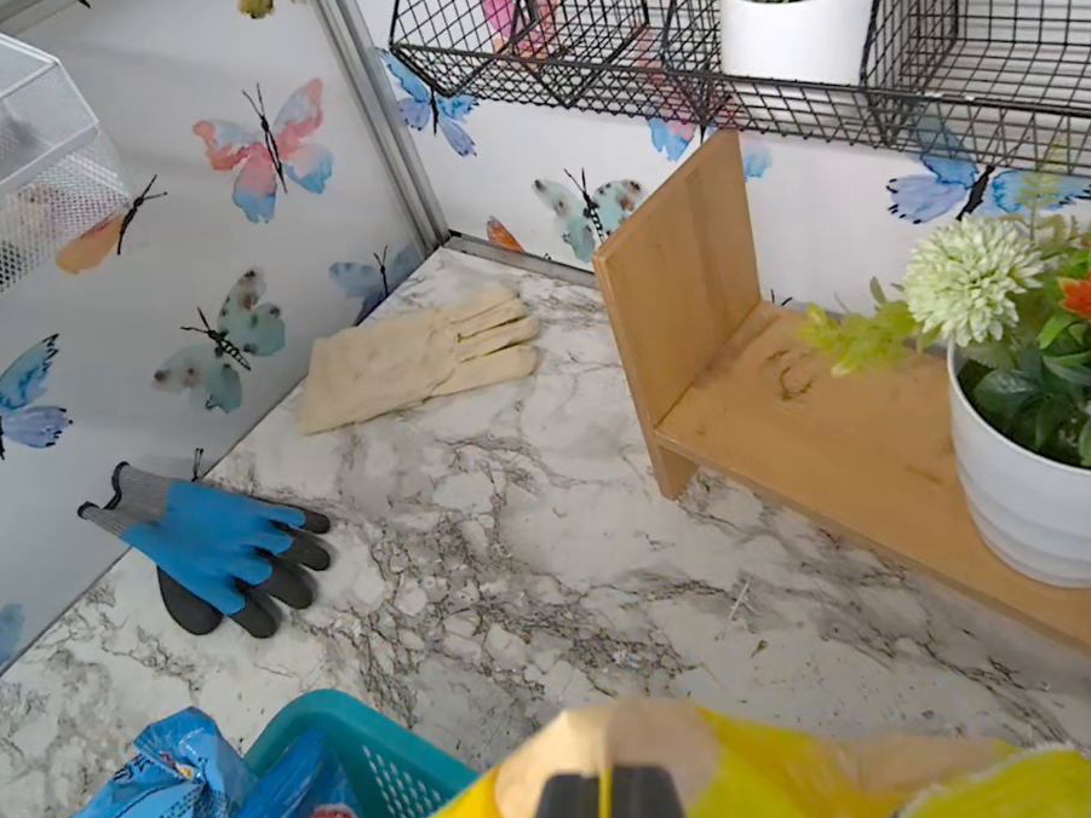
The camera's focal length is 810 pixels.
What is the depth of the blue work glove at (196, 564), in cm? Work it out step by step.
Actual size ≈ 11.1 cm
Edge pixels: (181, 624), (216, 488)
Apparent size = √((216 − 181)² + (624 − 488)²) = 140 px
Distance from the camera = focal length × actual size / apparent size = 810 × 11.1 / 140 = 64.2 cm
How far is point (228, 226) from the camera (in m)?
0.816
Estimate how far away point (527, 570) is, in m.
0.617
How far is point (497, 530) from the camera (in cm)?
64.8
